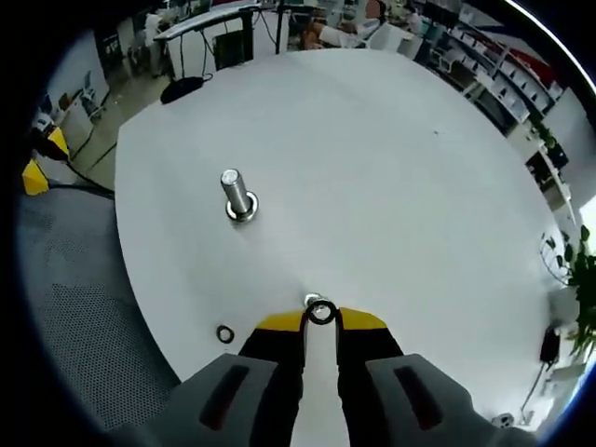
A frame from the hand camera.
[request] Depth to pixel [253, 209], please. Answer in cm. Round it.
[reply] About 20 cm.
[request] Camera-to-pixel [309, 257] range? Answer in cm. Round it.
[reply] About 20 cm.
[request] How far away from the viewer does pixel [197, 289] sit? Answer in cm. Round it.
[reply] About 17 cm.
[request] Is pixel [222, 277] nearer to the camera than pixel [270, 173], or the other way round?
[reply] Pixel [222, 277].
[request] Say the depth of pixel [306, 78]. Answer in cm. Round it.
[reply] About 36 cm.
[request] Measure the straight-line distance from pixel [253, 209] to pixel [270, 173]. Answer in cm. Round it.
[reply] About 6 cm.
